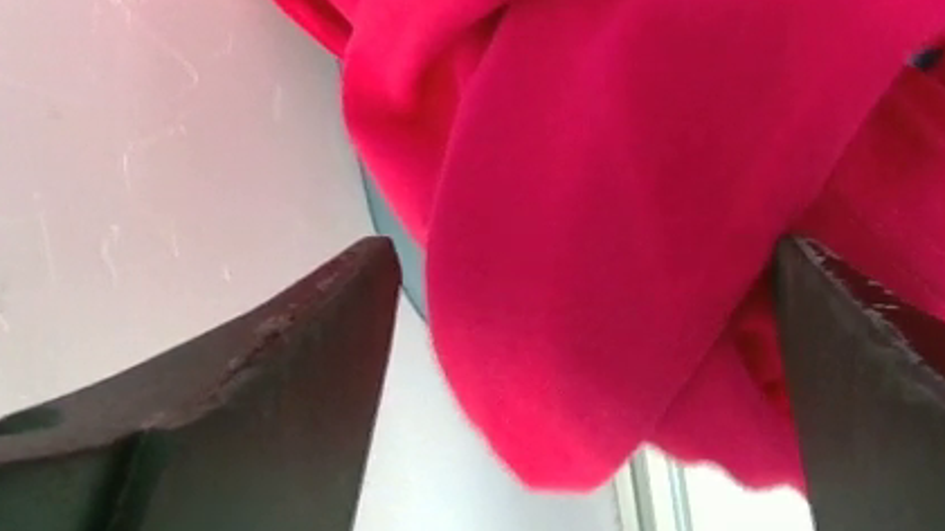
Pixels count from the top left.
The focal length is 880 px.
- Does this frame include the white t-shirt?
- No
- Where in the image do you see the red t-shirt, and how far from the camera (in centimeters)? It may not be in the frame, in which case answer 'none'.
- (628, 55), 14.4 cm
